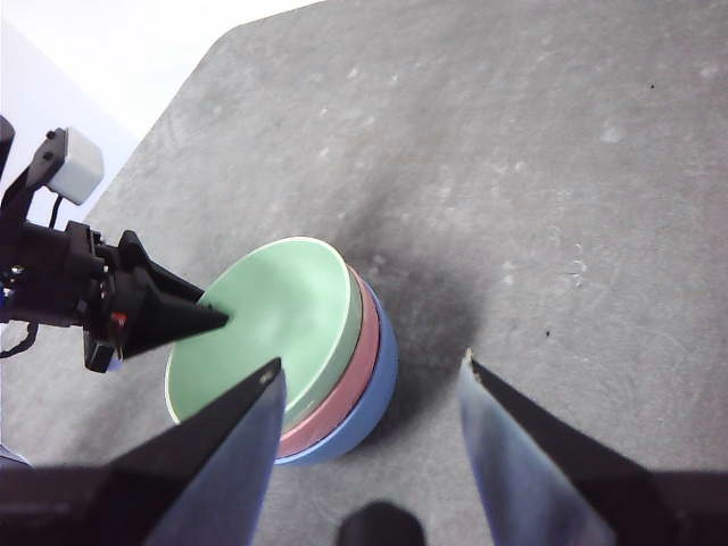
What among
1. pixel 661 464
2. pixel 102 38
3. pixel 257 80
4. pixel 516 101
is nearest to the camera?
pixel 661 464

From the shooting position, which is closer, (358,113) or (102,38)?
(358,113)

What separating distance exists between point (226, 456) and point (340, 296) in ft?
0.946

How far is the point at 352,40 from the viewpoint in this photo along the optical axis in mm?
714

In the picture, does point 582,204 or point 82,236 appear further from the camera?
point 582,204

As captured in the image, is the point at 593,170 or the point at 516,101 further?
the point at 516,101

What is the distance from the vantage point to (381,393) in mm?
320

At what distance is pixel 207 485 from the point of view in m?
0.080

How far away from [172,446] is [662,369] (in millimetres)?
311

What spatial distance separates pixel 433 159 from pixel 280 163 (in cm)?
21.8

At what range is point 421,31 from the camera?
2.110 feet

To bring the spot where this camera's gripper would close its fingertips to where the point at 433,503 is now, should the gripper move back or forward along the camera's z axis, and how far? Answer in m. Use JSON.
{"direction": "forward", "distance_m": 0.204}

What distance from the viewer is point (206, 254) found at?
0.608 meters

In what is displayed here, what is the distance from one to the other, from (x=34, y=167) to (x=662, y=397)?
16.00 inches

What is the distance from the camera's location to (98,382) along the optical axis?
1.892ft

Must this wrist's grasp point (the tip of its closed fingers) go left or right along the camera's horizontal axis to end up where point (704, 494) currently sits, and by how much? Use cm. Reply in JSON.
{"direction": "right", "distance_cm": 3.6}

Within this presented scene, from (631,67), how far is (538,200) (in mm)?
152

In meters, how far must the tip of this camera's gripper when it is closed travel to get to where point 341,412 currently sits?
0.177

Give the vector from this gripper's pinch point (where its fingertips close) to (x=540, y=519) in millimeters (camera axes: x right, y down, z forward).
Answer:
(26, 13, -53)

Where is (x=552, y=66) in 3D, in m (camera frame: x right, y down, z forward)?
(0.173, -0.198, 0.498)

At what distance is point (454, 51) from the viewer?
23.14 inches

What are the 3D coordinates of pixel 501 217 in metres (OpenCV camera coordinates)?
(0.108, -0.045, 0.431)

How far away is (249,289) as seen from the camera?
39.3cm

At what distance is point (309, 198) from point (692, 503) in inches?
21.19

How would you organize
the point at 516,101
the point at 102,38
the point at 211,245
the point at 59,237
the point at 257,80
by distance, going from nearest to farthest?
the point at 59,237 < the point at 516,101 < the point at 211,245 < the point at 257,80 < the point at 102,38

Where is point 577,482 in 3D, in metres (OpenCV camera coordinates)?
(0.029, 0.030, 0.073)

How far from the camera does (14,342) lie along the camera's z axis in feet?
2.359
